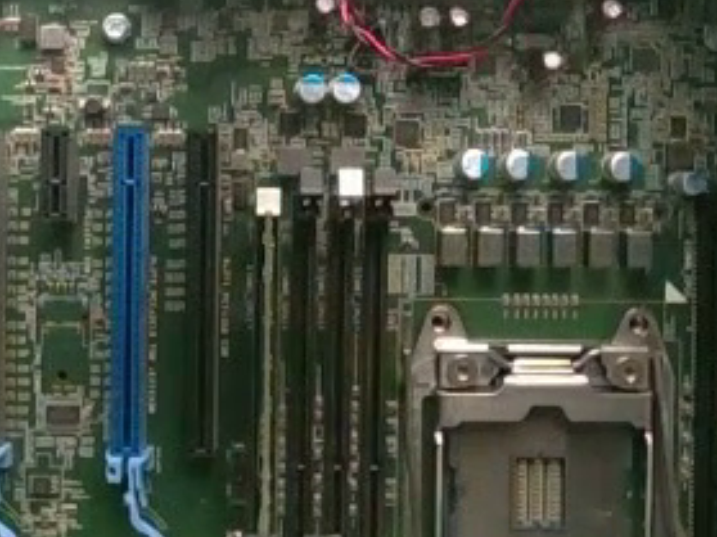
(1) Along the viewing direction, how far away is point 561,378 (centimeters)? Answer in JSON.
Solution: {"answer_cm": 29.4}
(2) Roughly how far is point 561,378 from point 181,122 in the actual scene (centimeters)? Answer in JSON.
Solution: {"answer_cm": 12.9}
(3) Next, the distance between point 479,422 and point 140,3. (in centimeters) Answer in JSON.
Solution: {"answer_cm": 15.3}
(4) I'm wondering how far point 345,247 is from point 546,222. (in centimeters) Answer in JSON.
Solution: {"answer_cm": 5.8}
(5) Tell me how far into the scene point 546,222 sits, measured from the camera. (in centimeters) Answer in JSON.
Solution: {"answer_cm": 29.6}
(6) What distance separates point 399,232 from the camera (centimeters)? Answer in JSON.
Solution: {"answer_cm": 29.3}
